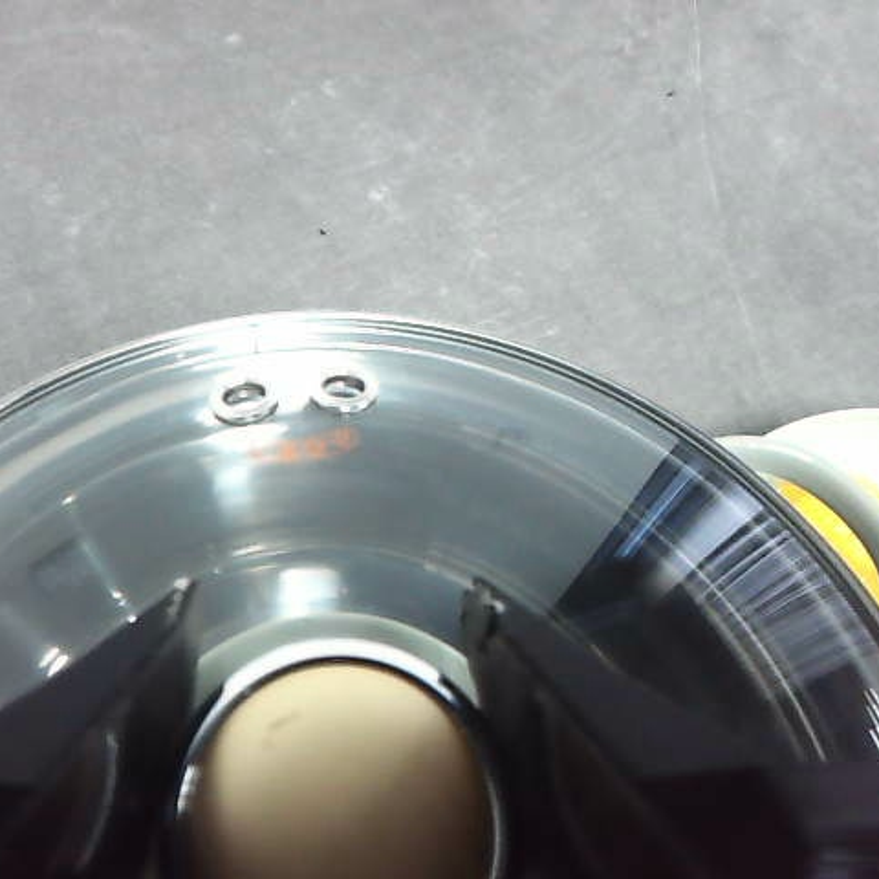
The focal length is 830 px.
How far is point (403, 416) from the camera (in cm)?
16.9
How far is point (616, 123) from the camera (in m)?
0.467
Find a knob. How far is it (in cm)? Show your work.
Pixel: (330, 779)
Endpoints: (195, 770), (486, 770)
Size in the image = 486 - 195 = 291 px
Physical size ~ 3.4 cm
Depth = focal length * physical size / size in the image = 830 * 3.4 / 291 = 9.7 cm
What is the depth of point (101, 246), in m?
0.409
